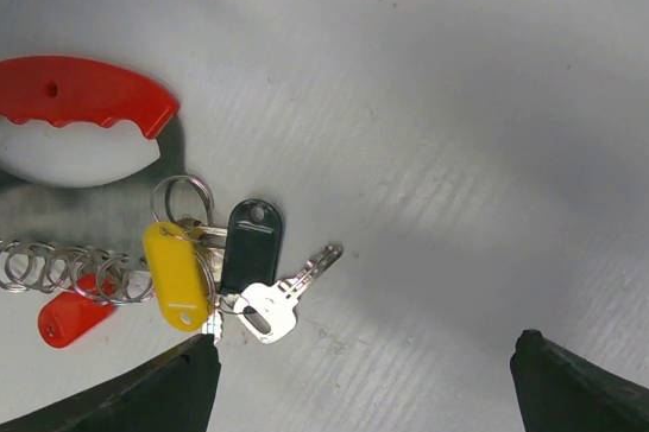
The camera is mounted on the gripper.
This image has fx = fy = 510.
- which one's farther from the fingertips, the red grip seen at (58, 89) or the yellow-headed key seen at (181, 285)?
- the red grip
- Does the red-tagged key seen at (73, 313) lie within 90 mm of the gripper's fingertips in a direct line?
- no
